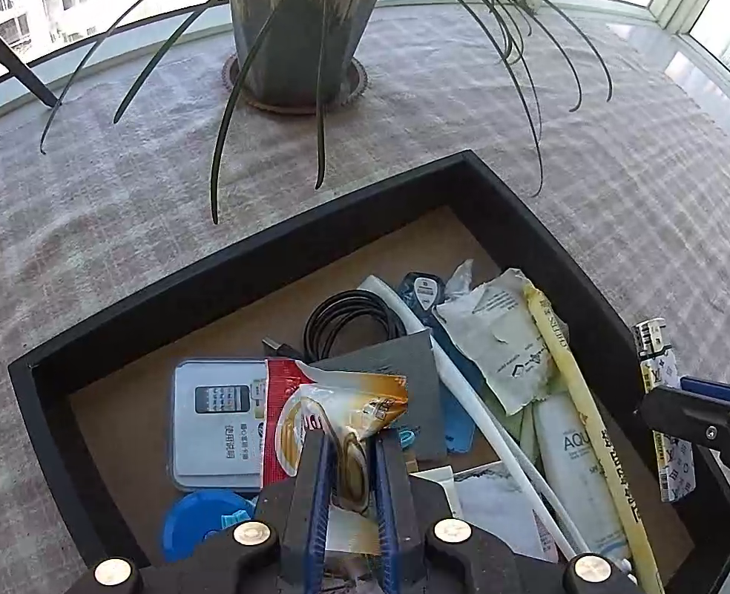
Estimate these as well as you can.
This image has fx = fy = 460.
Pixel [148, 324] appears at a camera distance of 25.6 cm.
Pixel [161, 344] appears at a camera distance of 27.4 cm.
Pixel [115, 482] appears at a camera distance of 22.9 cm.
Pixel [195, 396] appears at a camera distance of 23.8 cm.
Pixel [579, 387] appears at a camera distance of 27.5 cm.
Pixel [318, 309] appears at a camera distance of 29.5 cm.
